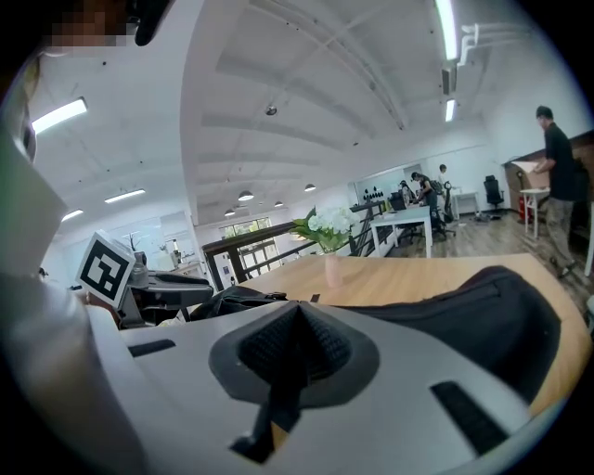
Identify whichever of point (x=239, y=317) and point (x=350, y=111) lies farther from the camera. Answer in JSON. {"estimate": "point (x=350, y=111)"}
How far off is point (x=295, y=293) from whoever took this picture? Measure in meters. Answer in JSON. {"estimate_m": 0.50}
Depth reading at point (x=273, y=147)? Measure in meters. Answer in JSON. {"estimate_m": 4.07}
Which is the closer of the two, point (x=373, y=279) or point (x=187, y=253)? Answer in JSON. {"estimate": "point (x=373, y=279)"}
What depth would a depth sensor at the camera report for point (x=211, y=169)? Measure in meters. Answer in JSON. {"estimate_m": 3.81}
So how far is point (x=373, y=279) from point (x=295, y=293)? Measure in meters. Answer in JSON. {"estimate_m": 0.29}
